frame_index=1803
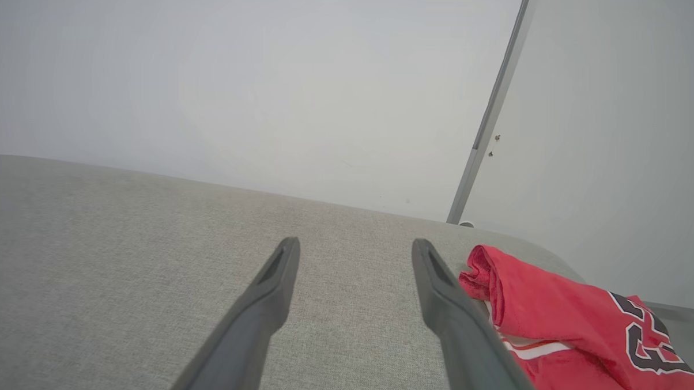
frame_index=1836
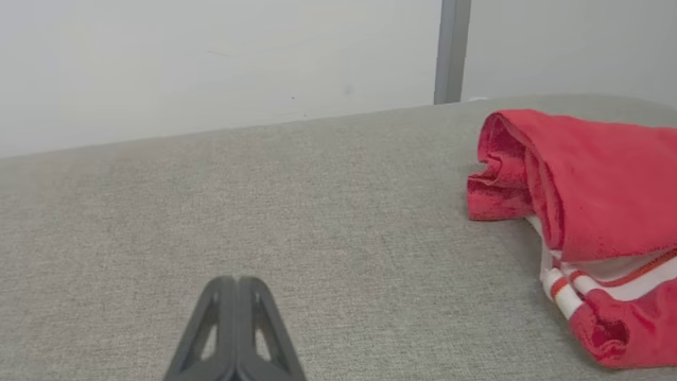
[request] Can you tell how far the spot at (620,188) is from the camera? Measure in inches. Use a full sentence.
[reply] The distance from the camera to the spot at (620,188) is 10.6in.
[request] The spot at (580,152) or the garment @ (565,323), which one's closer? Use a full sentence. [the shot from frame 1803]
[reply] Of the garment @ (565,323) and the spot at (580,152), the lower depth value goes to the garment @ (565,323).
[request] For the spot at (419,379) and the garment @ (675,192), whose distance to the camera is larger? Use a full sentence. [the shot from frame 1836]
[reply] Looking at the spot at (419,379) and the garment @ (675,192), the one further back is the garment @ (675,192).
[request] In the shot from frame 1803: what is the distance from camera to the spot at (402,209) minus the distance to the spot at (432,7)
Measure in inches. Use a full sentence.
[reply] The extra depth of the spot at (402,209) over the spot at (432,7) is 6.9in.
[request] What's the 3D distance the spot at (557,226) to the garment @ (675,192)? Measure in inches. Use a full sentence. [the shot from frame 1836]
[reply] The Euclidean distance from the spot at (557,226) to the garment @ (675,192) measures 2.4in.
